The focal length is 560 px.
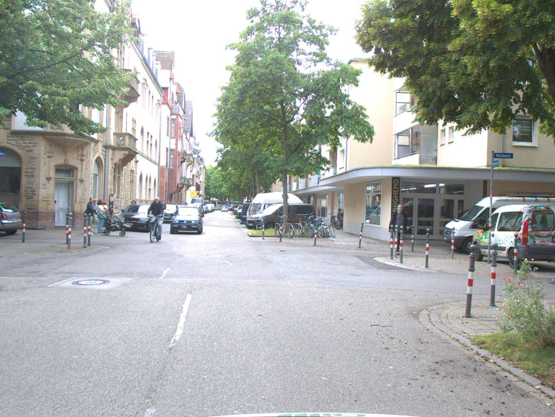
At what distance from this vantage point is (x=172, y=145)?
67979 millimetres

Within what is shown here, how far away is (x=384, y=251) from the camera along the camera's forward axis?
21.4m

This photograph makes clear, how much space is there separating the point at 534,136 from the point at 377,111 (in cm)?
1692

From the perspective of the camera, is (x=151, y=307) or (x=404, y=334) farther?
(x=151, y=307)

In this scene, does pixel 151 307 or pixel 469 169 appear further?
pixel 469 169

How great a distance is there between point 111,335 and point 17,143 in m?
24.3

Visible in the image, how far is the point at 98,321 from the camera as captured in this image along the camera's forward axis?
723 centimetres

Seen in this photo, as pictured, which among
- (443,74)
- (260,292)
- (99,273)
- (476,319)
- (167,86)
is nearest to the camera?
(476,319)

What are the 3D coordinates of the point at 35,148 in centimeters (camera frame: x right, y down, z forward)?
(-1186, -281, 2776)

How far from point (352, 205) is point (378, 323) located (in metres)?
27.9

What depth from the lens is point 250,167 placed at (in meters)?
61.7

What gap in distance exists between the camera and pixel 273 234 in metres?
29.2

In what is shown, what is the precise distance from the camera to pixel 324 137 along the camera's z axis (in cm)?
2995

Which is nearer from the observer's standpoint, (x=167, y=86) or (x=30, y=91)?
(x=30, y=91)

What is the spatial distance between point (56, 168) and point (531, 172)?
22.9 meters

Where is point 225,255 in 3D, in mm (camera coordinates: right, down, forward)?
(-1487, 1294, 16089)

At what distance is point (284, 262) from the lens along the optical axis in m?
15.0

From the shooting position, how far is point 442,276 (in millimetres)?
13269

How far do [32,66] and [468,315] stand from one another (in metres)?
17.7

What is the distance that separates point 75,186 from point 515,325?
26731 millimetres

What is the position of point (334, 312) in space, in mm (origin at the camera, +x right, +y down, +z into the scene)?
(824, 1436, 8145)

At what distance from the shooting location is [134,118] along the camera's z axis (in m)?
42.4

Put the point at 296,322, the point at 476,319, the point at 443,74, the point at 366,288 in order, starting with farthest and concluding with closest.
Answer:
the point at 443,74 > the point at 366,288 > the point at 476,319 > the point at 296,322
